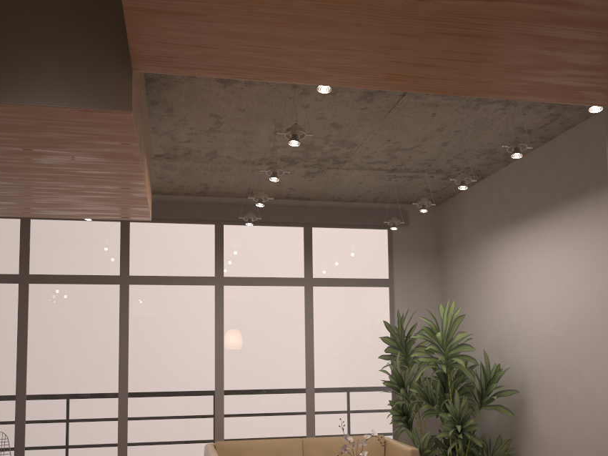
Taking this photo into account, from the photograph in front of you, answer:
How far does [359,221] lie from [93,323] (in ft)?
10.5

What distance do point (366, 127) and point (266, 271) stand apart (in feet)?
8.42

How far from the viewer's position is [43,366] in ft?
21.3

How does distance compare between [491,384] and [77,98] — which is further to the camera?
[491,384]

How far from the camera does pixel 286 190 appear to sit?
697 cm

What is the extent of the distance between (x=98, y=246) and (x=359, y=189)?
2.88 metres

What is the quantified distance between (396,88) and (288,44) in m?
0.63

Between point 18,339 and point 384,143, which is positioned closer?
point 384,143

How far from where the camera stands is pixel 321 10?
2290 mm

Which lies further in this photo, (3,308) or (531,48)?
(3,308)

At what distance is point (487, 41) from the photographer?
2523mm

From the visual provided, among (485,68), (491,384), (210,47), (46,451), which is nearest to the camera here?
(210,47)

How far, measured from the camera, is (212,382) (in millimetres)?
6779

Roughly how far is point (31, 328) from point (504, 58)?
5605mm

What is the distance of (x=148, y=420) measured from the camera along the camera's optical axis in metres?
6.57

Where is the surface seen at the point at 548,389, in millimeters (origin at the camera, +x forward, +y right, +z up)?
(5257, 2085, -1376)

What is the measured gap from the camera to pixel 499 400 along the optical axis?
6032 millimetres

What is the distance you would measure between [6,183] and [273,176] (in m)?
1.85

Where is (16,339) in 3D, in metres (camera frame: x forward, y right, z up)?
(6.48, -2.99, -1.16)

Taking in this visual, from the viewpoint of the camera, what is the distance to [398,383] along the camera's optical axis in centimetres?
636

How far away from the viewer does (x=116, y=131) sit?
115 inches

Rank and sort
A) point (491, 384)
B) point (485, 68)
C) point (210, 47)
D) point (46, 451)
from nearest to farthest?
point (210, 47) < point (485, 68) < point (491, 384) < point (46, 451)

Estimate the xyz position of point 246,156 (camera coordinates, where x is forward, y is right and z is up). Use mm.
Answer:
(5813, -523, 635)
